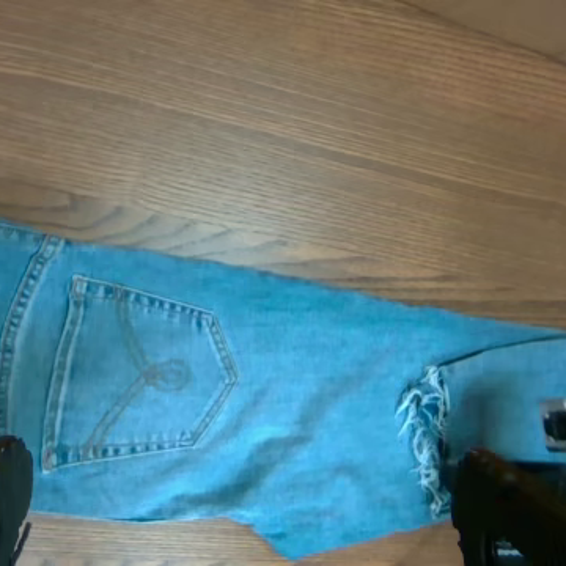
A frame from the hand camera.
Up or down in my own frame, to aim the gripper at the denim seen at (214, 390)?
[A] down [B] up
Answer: [A]
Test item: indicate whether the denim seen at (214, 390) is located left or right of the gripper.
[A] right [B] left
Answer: [B]
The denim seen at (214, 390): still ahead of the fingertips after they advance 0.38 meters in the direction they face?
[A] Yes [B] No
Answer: [B]
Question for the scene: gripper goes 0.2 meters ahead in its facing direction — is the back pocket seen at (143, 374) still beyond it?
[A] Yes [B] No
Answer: [A]
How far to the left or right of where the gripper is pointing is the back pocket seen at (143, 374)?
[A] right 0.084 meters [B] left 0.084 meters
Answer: [B]
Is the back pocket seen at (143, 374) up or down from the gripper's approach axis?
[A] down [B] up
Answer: [A]
